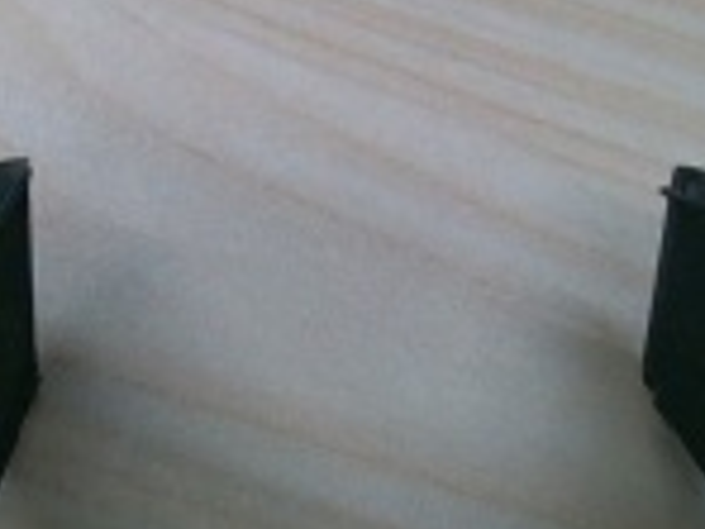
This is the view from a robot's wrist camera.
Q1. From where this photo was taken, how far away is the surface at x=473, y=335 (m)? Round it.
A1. 0.11 m

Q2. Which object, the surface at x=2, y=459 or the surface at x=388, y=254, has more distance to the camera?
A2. the surface at x=388, y=254

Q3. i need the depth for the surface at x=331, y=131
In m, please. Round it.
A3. 0.12 m

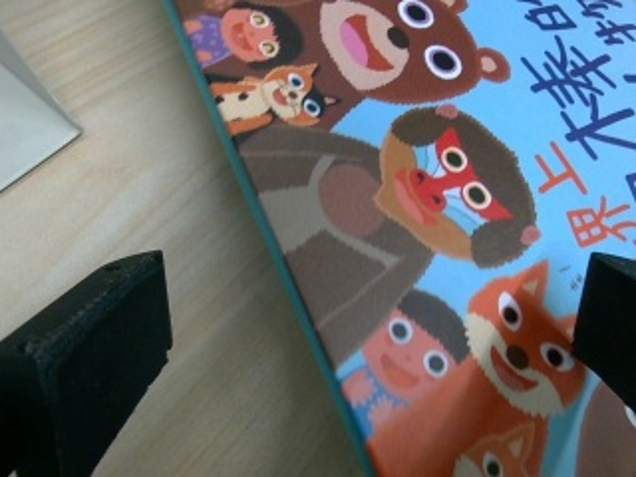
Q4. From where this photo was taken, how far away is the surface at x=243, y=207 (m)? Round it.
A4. 0.13 m

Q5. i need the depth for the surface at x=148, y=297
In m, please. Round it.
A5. 0.08 m

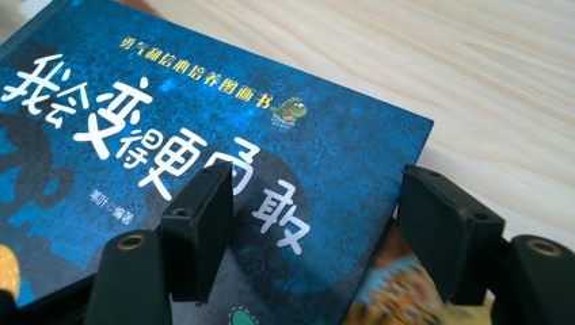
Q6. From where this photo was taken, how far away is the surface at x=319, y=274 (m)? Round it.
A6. 0.09 m

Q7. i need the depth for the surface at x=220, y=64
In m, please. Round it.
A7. 0.13 m

